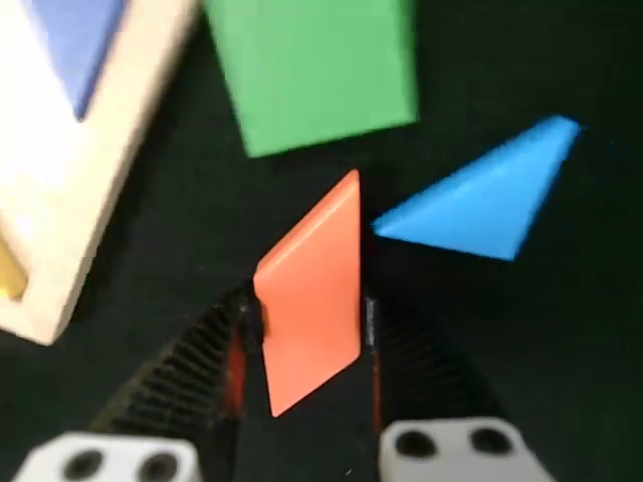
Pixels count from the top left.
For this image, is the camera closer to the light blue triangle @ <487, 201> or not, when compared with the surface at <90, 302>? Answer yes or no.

Yes.

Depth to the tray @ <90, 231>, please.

Around 108 mm.

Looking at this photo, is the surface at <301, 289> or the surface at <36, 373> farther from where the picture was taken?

The surface at <36, 373>.

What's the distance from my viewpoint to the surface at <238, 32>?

Around 86 mm.

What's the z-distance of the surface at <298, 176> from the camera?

Around 108 mm.

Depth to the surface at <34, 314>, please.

Around 118 mm.

